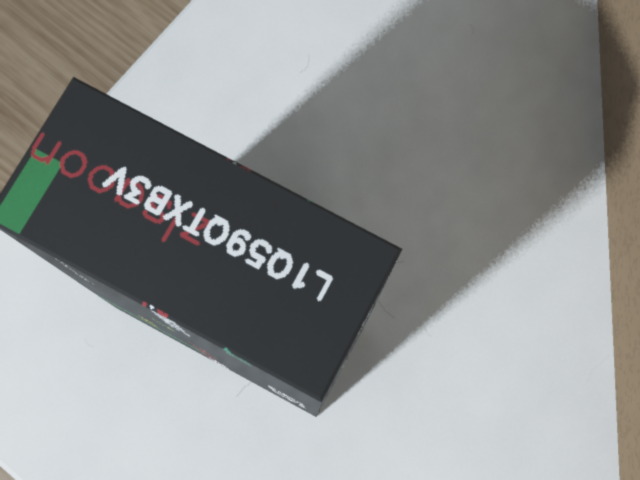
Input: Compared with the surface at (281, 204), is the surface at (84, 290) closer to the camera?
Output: no
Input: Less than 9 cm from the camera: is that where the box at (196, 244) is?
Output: no
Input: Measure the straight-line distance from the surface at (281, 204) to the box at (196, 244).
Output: 2.1 cm
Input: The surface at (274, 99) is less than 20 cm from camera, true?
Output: no
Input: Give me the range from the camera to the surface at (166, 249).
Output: 21.2 cm
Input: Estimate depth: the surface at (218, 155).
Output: 21.7 cm
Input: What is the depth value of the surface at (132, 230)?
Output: 21.3 cm
